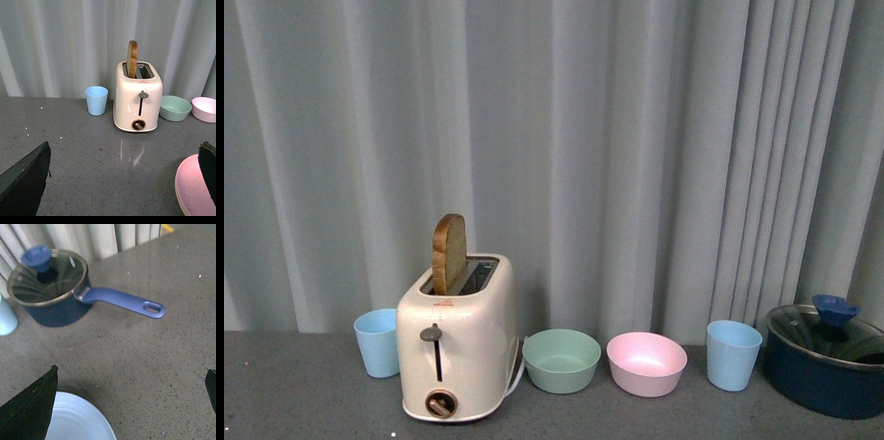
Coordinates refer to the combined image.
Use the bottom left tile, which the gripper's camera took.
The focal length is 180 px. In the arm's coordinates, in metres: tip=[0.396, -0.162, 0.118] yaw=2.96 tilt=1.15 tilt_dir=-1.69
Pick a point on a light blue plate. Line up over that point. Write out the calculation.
Light blue plate: pixel (76, 422)
Where the gripper would land: (139, 430)
Gap right in the picture ≈ -0.098 m
Gap up in the picture ≈ 0.011 m
Picture right, in the arm's axes = (cos(yaw), sin(yaw)) = (cos(2.96), sin(2.96)) = (-0.984, 0.181)
Picture up, in the arm's axes = (-sin(yaw), cos(yaw)) = (-0.181, -0.984)
Move = gap right × picture right + gap up × picture up = -0.098 × (-0.984, 0.181) + 0.011 × (-0.181, -0.984) = (0.094, -0.029) m
Goal = tip + move = (0.396, -0.162) + (0.094, -0.029) = (0.490, -0.191) m
Length of the move = √(0.094² + (-0.029)²) = 0.098 m
Lined up to begin with (within 0.02 m)? 0.098 ≥ 0.02, so no
